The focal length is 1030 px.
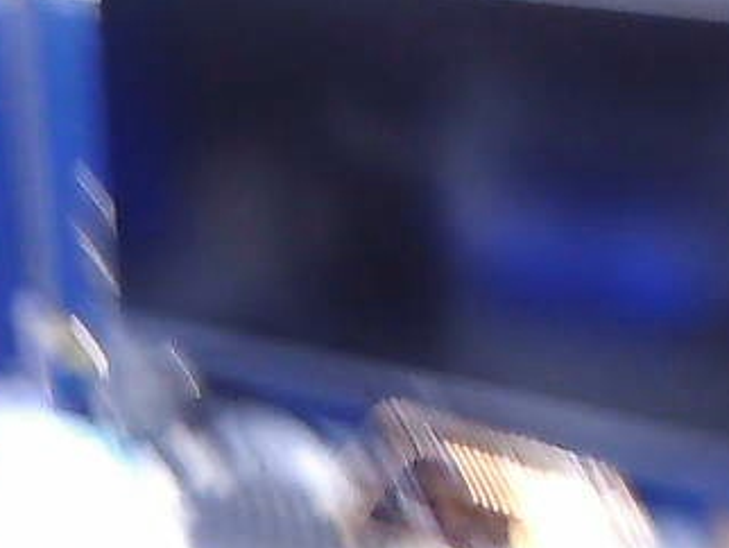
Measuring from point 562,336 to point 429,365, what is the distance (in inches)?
4.68

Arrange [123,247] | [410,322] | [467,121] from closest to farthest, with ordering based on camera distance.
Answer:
[467,121] → [410,322] → [123,247]

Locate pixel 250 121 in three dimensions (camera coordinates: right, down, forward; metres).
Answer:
(-0.088, -0.118, 0.801)

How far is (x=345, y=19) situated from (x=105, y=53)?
21.0 cm

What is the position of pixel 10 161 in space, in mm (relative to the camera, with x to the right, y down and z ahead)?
(-354, -115, 1085)

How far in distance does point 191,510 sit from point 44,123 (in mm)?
404

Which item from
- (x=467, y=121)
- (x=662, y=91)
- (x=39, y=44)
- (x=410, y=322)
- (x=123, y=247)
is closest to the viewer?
(x=662, y=91)

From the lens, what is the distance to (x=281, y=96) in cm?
78.0

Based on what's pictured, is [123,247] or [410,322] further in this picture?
[123,247]

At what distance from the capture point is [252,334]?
2.948 ft

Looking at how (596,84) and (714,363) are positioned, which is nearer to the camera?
(596,84)

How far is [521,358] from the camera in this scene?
805mm

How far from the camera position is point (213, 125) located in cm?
81.6

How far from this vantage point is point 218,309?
2.955ft

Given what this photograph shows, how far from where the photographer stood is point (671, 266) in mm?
719

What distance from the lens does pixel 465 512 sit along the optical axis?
0.865 metres

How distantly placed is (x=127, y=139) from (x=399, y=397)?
0.306 m

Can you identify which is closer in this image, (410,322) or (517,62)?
(517,62)

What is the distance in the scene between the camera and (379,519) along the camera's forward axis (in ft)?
2.839

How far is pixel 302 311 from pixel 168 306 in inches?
5.01

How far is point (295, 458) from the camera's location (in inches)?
38.10

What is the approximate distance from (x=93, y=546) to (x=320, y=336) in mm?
251

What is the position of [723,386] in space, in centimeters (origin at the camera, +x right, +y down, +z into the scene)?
(26.3, 8.3, 74.6)
